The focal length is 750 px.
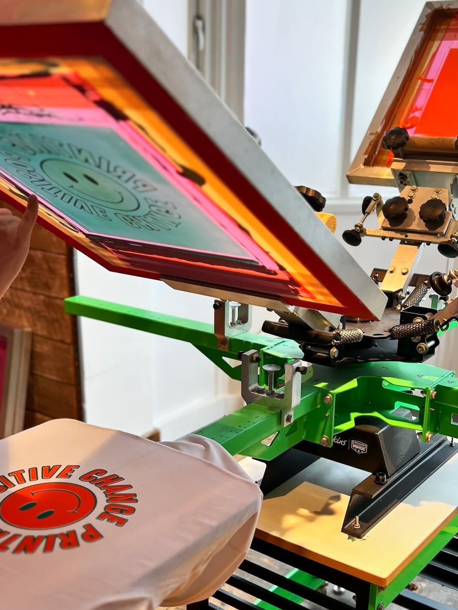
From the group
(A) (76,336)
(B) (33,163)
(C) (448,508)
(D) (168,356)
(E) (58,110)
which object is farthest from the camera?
(D) (168,356)

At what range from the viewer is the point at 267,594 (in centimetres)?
169

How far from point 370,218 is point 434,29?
1.67 metres

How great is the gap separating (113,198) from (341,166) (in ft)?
8.97

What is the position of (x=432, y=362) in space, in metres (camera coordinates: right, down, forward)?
(1.10, 0.31, 4.04)

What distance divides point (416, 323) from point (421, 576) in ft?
3.34

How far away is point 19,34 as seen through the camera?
29.5 inches

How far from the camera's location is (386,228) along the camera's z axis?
179cm

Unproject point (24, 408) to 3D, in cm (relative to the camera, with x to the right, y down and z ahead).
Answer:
(-84, 42, 306)

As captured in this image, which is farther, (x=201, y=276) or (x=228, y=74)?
(x=228, y=74)

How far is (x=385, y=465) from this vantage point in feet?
5.24

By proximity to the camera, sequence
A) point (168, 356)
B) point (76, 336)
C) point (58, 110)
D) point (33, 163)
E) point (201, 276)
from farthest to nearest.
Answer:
point (168, 356), point (76, 336), point (201, 276), point (33, 163), point (58, 110)

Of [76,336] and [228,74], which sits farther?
[228,74]

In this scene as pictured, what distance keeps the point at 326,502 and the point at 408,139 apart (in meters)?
0.85

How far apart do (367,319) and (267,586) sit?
1.52m

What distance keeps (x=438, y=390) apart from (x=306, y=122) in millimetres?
2340

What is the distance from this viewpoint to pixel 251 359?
1478mm

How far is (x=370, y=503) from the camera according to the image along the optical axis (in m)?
1.58

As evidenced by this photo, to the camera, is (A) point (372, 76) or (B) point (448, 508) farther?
(A) point (372, 76)

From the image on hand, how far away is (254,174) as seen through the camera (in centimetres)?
86

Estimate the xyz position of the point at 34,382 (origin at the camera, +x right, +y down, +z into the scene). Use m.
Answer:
(-0.78, 0.31, 3.01)

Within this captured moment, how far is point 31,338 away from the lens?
2.97 m

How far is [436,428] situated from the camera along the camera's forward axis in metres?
1.57
